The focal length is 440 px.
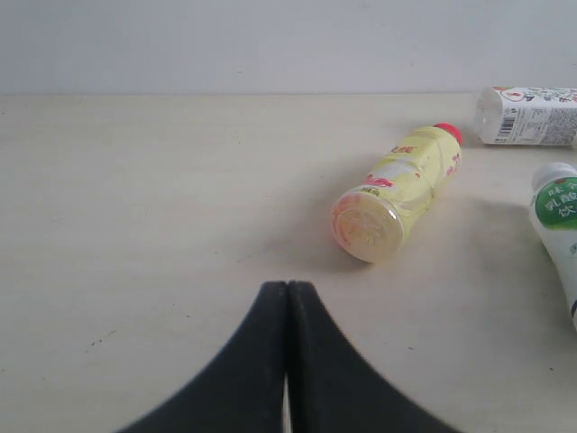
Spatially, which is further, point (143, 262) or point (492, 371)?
point (143, 262)

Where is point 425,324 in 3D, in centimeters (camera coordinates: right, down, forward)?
(10.0, 9.2, 32.2)

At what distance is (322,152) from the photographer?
20.70 inches

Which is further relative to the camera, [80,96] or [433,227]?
[80,96]

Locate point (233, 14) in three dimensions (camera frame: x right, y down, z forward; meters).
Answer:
(-0.070, -0.242, 0.594)

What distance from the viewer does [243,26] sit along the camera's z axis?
1.983 ft

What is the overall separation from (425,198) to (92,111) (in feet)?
1.506

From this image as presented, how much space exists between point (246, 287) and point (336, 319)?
0.244ft

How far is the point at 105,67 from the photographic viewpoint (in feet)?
2.051

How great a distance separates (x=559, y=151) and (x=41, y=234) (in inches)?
22.48

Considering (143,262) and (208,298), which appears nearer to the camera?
(208,298)

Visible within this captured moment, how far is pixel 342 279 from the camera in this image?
0.357 meters

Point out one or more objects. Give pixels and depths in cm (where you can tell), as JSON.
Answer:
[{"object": "green label", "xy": [559, 225], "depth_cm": 33.9}, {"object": "red cap", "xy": [450, 131]}, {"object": "white printed label", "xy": [528, 115], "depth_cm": 51.8}]

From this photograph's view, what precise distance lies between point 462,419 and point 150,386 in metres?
0.190

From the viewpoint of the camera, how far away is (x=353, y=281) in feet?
1.164

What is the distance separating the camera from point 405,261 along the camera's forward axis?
0.377 meters

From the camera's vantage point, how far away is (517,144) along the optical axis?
55.1 centimetres

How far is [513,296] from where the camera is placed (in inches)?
13.64
